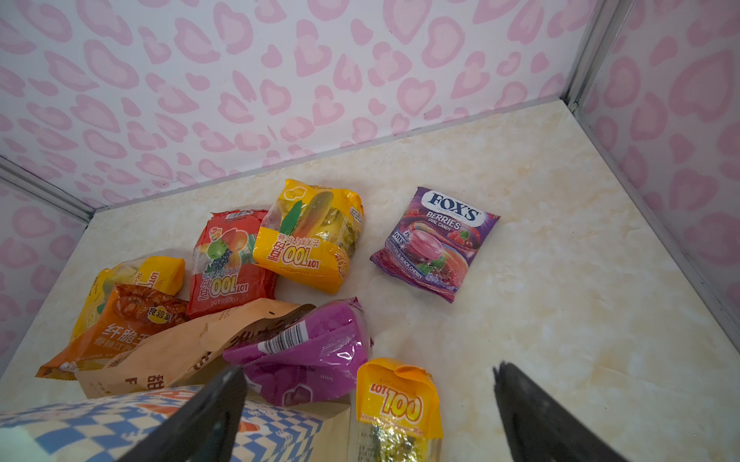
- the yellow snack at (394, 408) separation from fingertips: 132mm
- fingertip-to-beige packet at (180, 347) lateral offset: Left by 226mm
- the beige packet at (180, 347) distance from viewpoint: 315mm
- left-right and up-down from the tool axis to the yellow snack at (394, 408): Right by 22mm / down by 116mm
